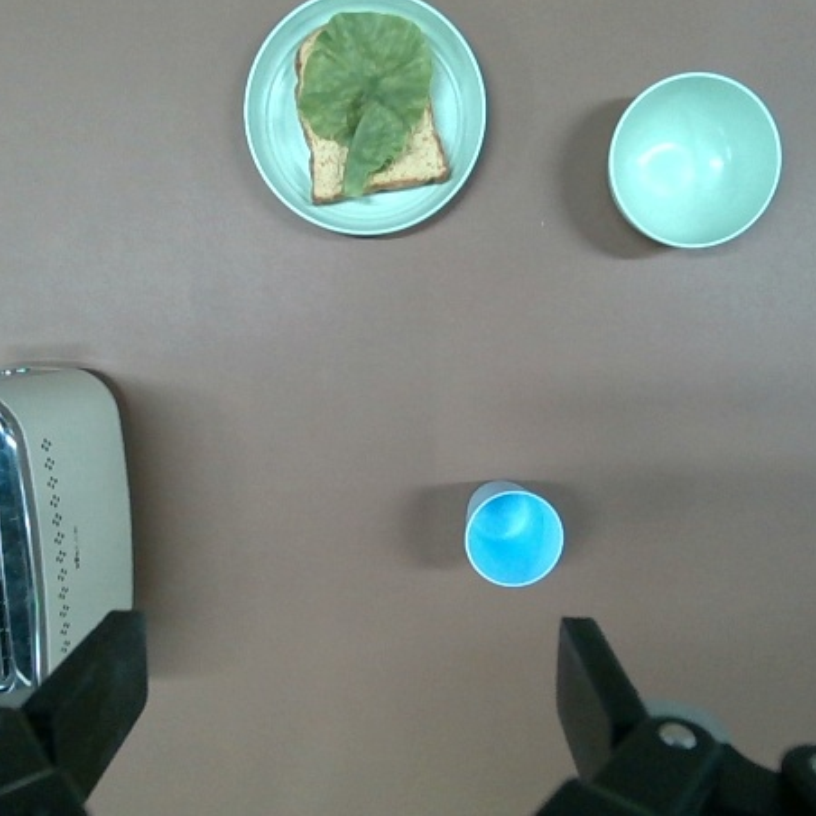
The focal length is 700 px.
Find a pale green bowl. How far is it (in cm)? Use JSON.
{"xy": [694, 156], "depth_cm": 58.5}
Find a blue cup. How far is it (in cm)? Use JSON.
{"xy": [513, 535], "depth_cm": 61.2}
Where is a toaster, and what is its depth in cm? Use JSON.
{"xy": [0, 464], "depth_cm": 44.7}
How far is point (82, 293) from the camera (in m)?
0.614
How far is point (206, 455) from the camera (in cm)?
62.8
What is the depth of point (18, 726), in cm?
10.8
